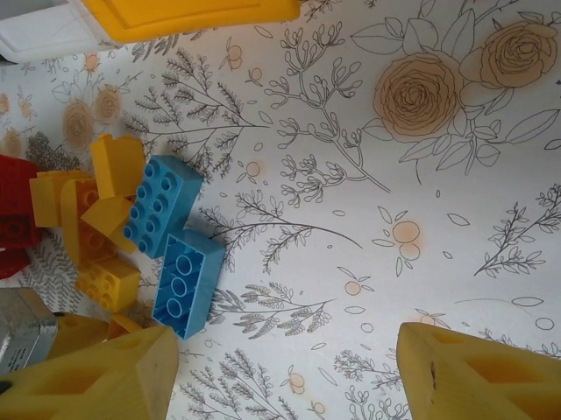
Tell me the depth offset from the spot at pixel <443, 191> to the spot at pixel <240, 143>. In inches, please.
About 1.9 in.

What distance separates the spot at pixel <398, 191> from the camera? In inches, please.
6.7 in.

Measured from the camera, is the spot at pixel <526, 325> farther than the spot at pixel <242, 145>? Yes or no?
no

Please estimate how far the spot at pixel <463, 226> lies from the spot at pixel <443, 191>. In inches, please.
Approximately 0.7 in.

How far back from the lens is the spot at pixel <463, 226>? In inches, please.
It's 6.2 in away.

